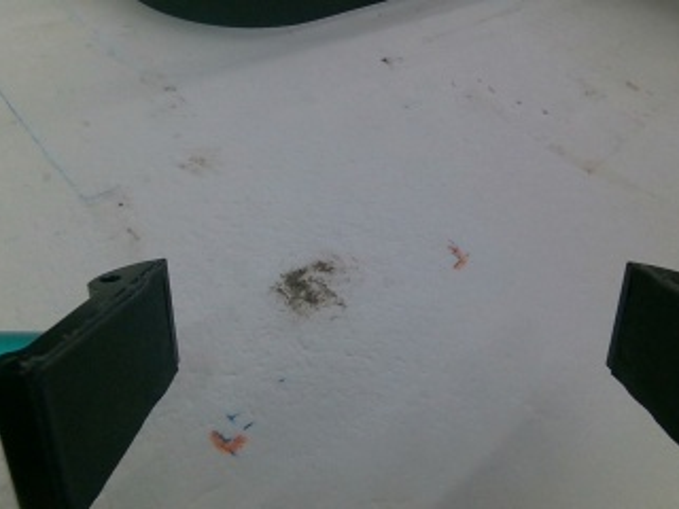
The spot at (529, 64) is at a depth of 27.1 cm.
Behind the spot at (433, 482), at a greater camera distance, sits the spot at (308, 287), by 3.5 cm.
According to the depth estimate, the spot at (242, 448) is 11.9 cm from the camera.
